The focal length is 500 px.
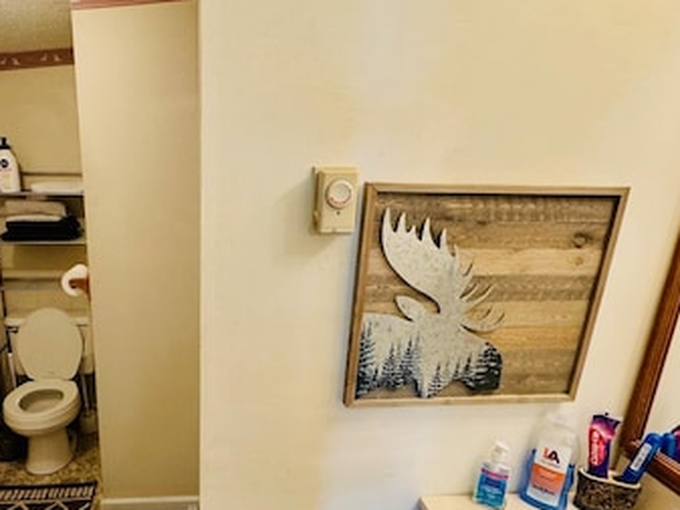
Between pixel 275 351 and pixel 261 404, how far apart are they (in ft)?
0.42

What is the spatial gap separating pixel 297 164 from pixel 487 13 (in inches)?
17.2

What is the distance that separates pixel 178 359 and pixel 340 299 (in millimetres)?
1321

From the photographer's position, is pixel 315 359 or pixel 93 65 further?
pixel 93 65

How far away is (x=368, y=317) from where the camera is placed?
107 cm

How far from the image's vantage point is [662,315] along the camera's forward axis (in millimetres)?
1274

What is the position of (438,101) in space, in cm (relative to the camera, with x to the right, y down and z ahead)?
(17, -28, 107)

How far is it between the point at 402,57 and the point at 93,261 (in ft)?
4.98

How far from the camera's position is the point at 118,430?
2.07 metres

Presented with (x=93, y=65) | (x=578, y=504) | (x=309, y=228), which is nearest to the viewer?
(x=309, y=228)

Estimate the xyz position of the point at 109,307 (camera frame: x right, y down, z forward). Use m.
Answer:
(-1.01, 0.23, 1.99)

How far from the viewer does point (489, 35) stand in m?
1.08

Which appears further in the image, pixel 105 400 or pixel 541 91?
pixel 105 400

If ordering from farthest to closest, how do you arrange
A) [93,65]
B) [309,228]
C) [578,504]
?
[93,65], [578,504], [309,228]

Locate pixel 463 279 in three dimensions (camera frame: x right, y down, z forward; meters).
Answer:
(0.24, 0.06, 1.12)

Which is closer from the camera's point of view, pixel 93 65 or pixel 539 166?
pixel 539 166

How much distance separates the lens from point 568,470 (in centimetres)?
123

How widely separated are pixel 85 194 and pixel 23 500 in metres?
1.58

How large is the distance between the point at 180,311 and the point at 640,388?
1579mm

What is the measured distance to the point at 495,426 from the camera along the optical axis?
124 centimetres

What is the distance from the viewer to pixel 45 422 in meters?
2.16

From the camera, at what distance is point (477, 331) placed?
1.16 metres

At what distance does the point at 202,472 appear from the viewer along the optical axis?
1051 mm
